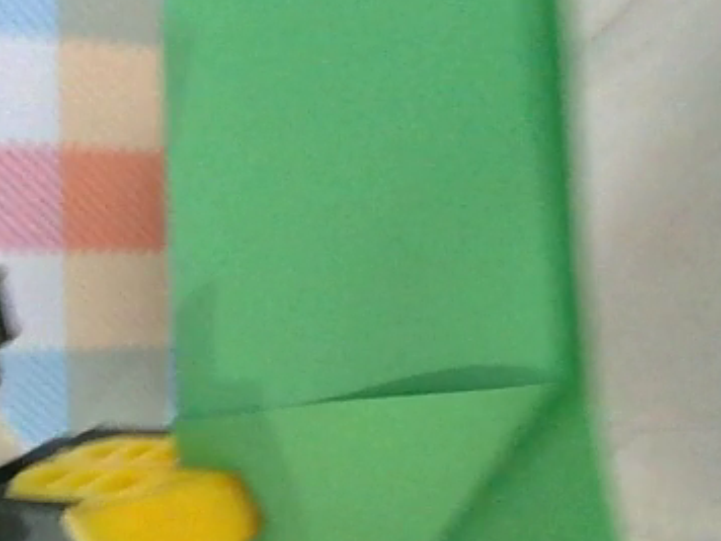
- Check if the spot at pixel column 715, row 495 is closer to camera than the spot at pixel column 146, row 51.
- yes
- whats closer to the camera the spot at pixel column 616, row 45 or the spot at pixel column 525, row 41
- the spot at pixel column 525, row 41
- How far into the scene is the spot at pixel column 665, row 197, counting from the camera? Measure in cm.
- 26.2 centimeters
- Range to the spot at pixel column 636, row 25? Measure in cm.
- 27.5 centimeters
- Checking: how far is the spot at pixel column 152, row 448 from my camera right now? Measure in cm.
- 20.4 centimeters
